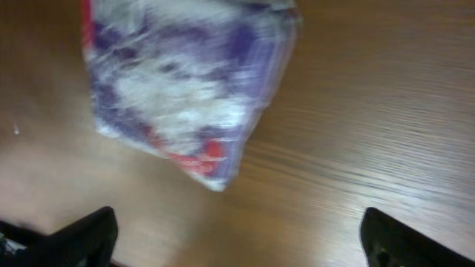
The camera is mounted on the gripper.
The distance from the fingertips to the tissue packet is nine centimetres.
